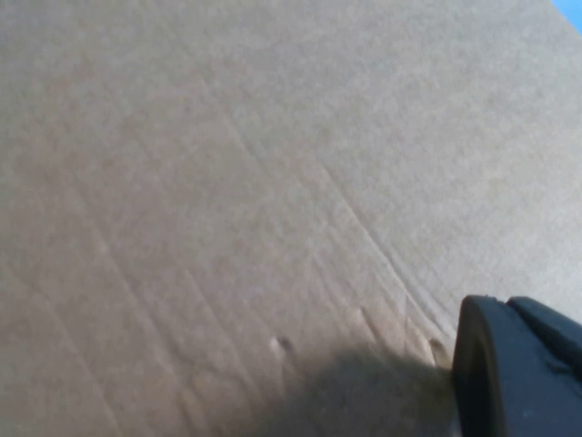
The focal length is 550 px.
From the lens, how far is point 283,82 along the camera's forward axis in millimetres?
145

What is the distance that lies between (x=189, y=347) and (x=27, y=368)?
2.5 cm

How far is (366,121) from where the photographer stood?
0.151 metres

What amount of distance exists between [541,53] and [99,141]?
182mm

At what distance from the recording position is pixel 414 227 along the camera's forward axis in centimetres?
13.5

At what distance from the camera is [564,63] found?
8.83 inches

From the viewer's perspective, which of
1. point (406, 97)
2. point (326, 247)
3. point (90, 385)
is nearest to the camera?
point (90, 385)

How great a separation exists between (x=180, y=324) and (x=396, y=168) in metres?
0.074

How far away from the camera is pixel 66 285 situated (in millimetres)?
92

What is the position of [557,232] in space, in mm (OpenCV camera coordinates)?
(76, 2, 160)

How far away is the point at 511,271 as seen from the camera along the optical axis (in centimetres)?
14.2

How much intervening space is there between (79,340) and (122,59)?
68mm

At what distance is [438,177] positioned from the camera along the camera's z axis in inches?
5.93

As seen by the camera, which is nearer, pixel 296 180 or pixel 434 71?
pixel 296 180

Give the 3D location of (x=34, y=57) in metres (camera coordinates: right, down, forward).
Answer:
(-0.054, -0.035, 0.116)

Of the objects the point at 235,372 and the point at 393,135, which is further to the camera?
the point at 393,135

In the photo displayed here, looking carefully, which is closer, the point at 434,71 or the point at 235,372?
the point at 235,372

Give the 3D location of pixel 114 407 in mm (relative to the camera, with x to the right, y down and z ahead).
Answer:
(-27, 28, 85)

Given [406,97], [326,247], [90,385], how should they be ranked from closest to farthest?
[90,385]
[326,247]
[406,97]

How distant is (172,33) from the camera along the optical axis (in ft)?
0.453

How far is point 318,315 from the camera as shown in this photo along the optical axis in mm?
110

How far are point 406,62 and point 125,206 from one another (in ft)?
0.360
